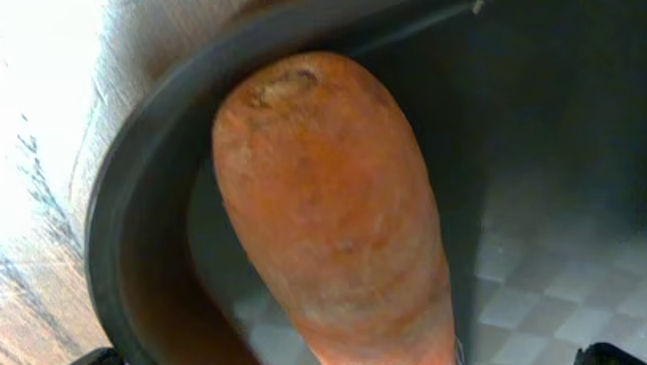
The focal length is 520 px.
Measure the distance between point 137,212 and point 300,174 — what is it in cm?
3.4

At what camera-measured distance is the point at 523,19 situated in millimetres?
83

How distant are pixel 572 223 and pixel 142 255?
3.46 inches

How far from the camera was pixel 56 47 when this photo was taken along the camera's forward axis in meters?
0.078

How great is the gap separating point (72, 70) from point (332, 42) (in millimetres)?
40

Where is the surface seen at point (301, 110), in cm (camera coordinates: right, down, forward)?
(-0.3, -1.0, 7.2)

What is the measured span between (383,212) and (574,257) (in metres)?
0.062

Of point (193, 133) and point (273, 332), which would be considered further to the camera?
point (273, 332)

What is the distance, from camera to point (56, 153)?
0.087 metres

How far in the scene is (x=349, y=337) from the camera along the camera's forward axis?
3.50 inches

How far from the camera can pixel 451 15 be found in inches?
3.21

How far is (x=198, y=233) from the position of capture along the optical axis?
0.098 m

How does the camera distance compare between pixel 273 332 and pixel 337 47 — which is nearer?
pixel 337 47

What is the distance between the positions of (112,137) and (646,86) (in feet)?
0.314

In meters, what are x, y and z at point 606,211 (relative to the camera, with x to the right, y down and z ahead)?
(0.061, 0.006, 0.108)

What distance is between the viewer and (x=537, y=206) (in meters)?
0.105

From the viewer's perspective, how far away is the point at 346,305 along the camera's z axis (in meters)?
0.084

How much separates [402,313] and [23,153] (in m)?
0.068

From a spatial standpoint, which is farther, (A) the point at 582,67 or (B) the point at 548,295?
(B) the point at 548,295

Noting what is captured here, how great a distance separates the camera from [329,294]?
3.22 inches

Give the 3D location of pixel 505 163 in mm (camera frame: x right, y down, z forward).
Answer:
(35, -4, 99)
